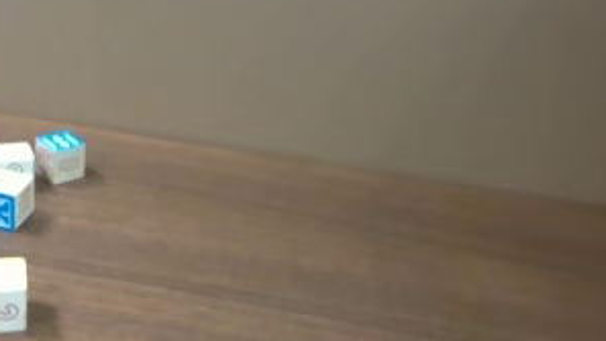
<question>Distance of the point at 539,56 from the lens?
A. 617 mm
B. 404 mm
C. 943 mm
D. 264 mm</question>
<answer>A</answer>
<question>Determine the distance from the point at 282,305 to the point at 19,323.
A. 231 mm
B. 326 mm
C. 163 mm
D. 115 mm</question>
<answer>C</answer>
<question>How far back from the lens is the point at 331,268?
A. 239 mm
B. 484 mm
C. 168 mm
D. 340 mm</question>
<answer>B</answer>
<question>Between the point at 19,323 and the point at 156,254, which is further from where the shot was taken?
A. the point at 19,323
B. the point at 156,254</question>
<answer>B</answer>
